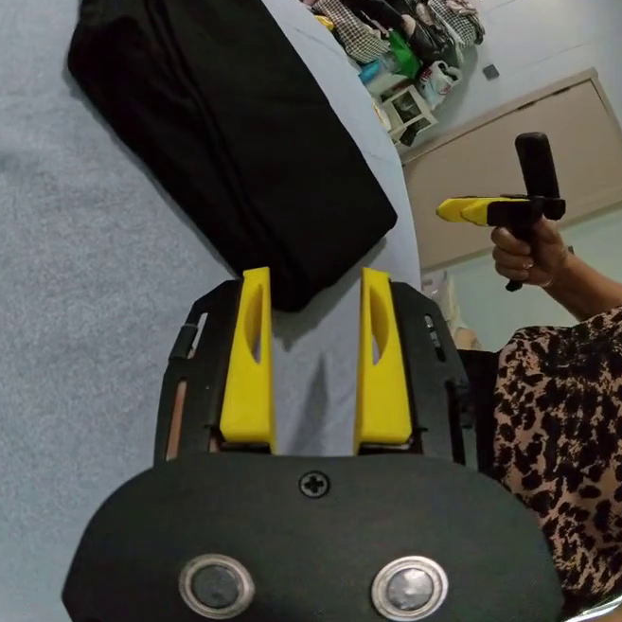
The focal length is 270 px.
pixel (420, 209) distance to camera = 196.2 centimetres.
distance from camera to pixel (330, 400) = 23.6 centimetres.
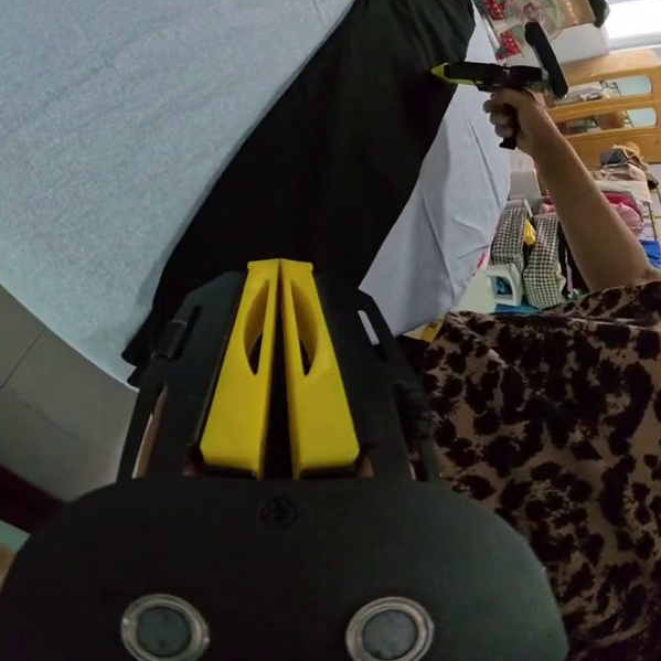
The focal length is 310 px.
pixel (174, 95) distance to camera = 16.9 centimetres.
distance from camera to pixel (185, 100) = 17.6 centimetres.
